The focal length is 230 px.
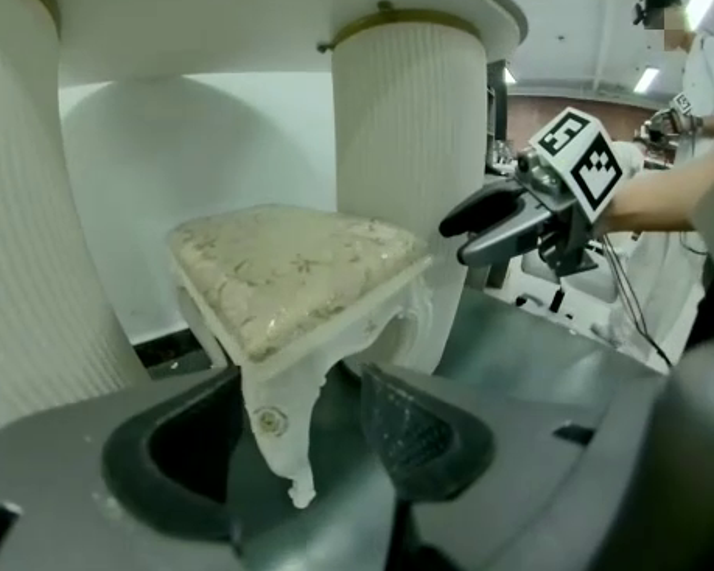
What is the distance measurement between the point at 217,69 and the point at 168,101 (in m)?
0.131

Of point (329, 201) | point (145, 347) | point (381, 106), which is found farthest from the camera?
point (329, 201)

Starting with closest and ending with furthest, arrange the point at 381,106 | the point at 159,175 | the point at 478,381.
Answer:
the point at 381,106
the point at 159,175
the point at 478,381

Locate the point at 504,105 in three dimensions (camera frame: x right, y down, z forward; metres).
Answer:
(1.363, -1.470, 1.582)

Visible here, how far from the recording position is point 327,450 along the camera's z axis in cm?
43.7

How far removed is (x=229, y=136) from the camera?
0.432 meters

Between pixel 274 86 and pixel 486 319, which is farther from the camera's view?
pixel 486 319

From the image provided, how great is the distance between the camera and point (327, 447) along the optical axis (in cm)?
44.2

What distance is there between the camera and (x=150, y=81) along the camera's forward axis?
0.829 ft

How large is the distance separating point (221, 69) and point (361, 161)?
0.397 meters

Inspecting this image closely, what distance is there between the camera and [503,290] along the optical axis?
1.436m

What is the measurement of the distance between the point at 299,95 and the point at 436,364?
79.1 cm

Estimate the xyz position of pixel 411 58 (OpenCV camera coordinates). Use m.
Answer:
(0.088, -0.289, 0.228)

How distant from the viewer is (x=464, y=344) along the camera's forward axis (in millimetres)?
689

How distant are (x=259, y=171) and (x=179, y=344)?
0.519m

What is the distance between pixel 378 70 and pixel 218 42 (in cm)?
25.6

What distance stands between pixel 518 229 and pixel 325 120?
62.8cm

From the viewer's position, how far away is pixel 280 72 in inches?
17.39

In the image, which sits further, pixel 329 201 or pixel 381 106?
pixel 329 201

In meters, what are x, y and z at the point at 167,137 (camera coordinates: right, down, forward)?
(-0.398, -0.316, 0.337)

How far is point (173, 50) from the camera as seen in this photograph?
0.183 metres

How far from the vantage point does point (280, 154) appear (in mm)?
543

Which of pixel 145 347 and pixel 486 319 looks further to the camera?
pixel 486 319
